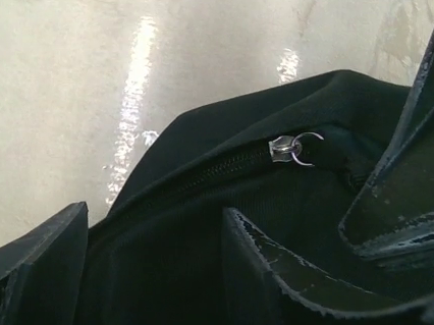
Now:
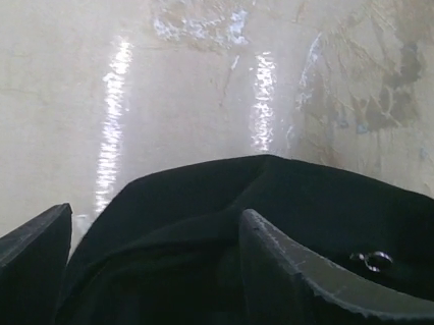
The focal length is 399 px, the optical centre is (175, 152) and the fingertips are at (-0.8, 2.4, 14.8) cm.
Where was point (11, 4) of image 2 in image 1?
out of view
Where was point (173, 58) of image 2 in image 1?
out of view
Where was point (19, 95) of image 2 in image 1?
[95, 3]
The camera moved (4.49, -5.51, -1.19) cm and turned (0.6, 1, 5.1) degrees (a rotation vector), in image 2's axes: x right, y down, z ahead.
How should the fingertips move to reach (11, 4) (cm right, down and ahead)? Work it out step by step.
In image 1: out of view, so can't triangulate
Estimated depth ≈ 30.5 cm
Right of the camera ≈ -12.7 cm
Down from the camera ≈ -11.4 cm
From the fingertips = (right, down, depth) - fingertips = (-12.7, -11.4, 30.5) - (-0.8, 2.4, 14.8) = (-11.9, -13.8, 15.7) cm
Between the fingers? no
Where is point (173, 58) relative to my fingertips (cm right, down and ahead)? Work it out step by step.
In image 1: out of view, so can't triangulate
Estimated depth ≈ 30.9 cm
Right of the camera = (x - centre x) * depth / focal length = (173 - 175) * 30.9 / 399 = -0.2 cm
Down from the camera = (y - centre y) * depth / focal length = (58 - 152) * 30.9 / 399 = -7.3 cm
From the fingertips = (right, down, depth) - fingertips = (-0.2, -7.3, 30.9) - (-0.8, 2.4, 14.8) = (0.6, -9.7, 16.1) cm
Between the fingers? no
